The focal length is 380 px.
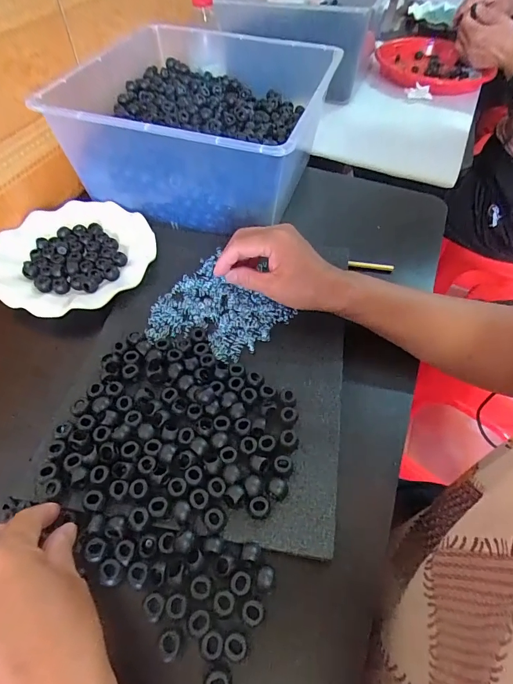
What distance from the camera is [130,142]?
1.360 ft

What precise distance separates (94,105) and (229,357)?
40.3 centimetres

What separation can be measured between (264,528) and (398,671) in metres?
0.132

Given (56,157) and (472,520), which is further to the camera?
(56,157)

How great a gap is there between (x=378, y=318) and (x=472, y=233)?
2.224 feet

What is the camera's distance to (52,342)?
418 millimetres

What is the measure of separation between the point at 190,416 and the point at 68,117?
34.4 centimetres

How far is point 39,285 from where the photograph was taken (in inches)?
17.18

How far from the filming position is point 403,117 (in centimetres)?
69.5

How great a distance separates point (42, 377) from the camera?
1.277 feet

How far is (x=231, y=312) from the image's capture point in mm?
411

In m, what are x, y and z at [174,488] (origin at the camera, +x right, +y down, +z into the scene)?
(-0.063, 0.113, 0.297)

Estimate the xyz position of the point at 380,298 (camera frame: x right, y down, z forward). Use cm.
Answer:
(12.0, -4.2, 37.0)

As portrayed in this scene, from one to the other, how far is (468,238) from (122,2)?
2.828 feet

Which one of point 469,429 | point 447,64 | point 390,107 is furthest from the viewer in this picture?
point 469,429

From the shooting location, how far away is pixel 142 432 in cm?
32.2

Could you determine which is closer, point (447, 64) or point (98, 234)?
point (98, 234)

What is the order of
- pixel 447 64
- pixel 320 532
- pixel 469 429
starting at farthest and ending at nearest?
pixel 469 429 → pixel 447 64 → pixel 320 532

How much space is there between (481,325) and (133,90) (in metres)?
0.560

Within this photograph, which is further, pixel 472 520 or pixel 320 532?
pixel 320 532

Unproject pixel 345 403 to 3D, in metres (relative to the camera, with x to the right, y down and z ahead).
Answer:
(0.086, 0.060, 0.374)

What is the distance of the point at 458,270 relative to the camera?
1.049 meters

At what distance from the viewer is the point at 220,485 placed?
0.298 metres
